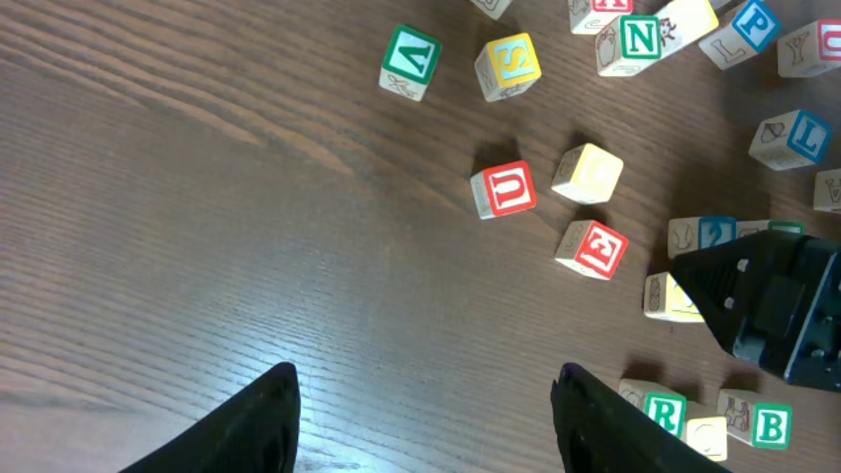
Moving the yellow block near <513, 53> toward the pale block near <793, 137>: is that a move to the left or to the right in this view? right
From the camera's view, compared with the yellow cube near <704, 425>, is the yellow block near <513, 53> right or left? left
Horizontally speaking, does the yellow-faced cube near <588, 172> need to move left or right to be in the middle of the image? left
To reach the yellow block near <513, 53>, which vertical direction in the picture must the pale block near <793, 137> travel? up
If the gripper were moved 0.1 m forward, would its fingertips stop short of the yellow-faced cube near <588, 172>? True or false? True.
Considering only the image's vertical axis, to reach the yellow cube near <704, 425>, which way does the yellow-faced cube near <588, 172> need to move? down
